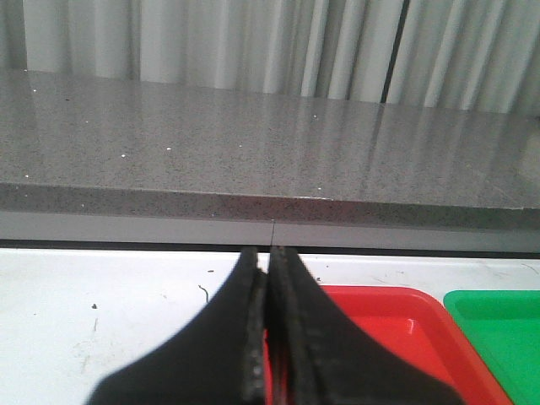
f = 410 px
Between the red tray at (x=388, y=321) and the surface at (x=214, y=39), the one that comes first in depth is the red tray at (x=388, y=321).
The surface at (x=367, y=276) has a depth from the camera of 59 cm.
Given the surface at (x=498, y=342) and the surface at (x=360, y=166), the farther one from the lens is the surface at (x=360, y=166).
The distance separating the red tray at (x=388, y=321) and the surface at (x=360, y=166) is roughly 28 cm.
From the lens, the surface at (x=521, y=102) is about 120 cm away.
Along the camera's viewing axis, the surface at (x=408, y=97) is 118 cm out.
